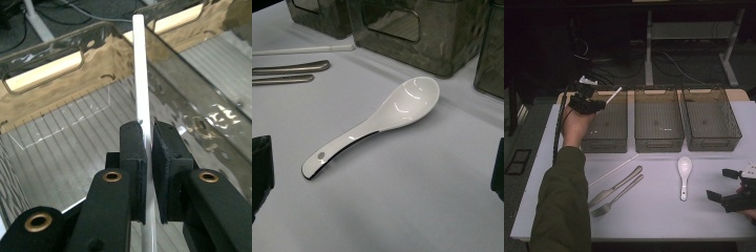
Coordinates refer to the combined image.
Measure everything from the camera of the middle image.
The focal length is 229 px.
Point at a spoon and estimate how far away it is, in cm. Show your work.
Location: (383, 118)
Edges: (303, 173), (437, 83)
Span in pixels = sqrt((437 - 303)^2 + (173 - 83)^2) = 161 px
Real span ≈ 13.3 cm
Distance = focal length * real span / span in pixels = 229 * 13.3 / 161 = 18.9 cm
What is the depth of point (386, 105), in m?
0.21
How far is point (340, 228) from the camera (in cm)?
14.7
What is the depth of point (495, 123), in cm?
18.2
